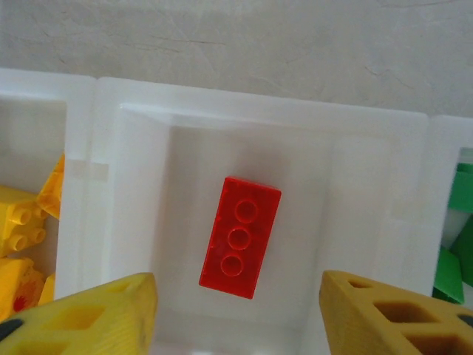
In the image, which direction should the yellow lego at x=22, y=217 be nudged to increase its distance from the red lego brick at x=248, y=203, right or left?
Left.
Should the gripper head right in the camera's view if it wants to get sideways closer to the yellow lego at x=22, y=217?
No.
